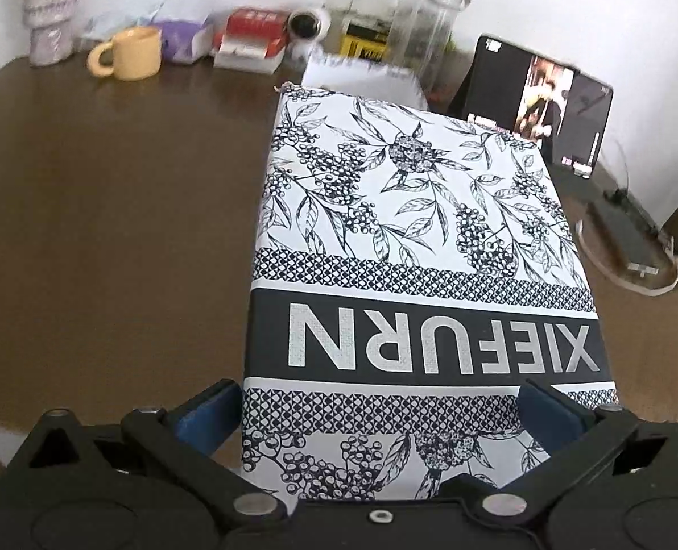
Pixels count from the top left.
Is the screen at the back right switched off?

No, it's lit up

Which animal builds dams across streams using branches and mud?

Beavers build dams across streams with branches and mud.

Depth to the brown table located at column 85, row 222, please. In centimetres, please.

Around 38.6 cm.

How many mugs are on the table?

Just one

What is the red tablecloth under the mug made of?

There's no red tablecloth under the mug; it sits on a bare brown tabletop.

